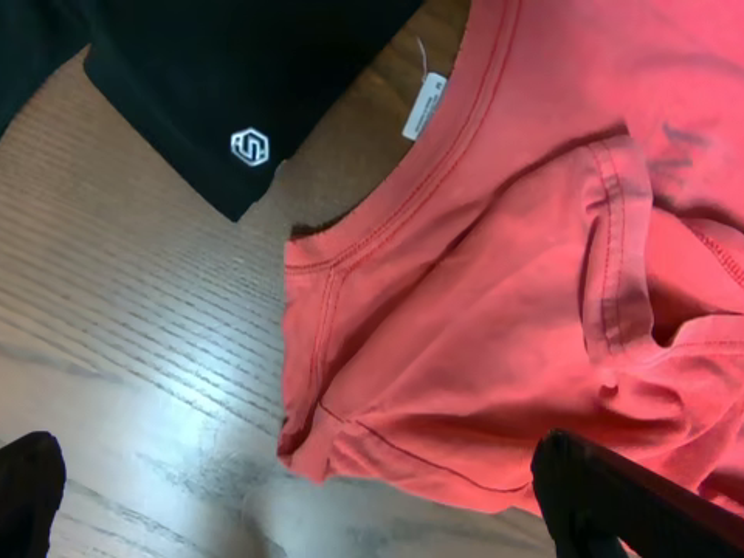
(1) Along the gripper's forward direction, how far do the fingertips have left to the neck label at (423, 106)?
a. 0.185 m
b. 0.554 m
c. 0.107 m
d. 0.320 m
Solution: a.
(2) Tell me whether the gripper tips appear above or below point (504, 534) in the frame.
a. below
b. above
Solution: b.
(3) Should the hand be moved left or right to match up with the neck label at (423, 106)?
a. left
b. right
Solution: b.
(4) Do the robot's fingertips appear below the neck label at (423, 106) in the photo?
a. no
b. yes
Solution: b.
